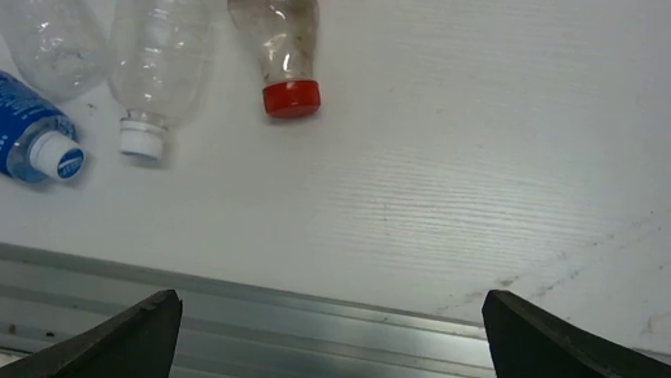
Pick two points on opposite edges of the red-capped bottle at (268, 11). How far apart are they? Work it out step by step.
True size ≈ 6.4 cm
Endpoints: (230, 13), (319, 10)
Apparent size = √((319 - 230)² + (13 - 10)²) = 89 px
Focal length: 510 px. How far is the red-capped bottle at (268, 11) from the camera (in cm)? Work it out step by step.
Distance = focal length × true size / apparent size = 510 × 6.4 / 89 = 36.7 cm
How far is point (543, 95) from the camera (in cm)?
36.0
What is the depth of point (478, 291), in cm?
35.5
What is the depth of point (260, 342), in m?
0.367
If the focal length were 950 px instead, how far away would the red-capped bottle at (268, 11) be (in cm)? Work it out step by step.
Distance = focal length × true size / apparent size = 950 × 6.4 / 89 = 68.3 cm
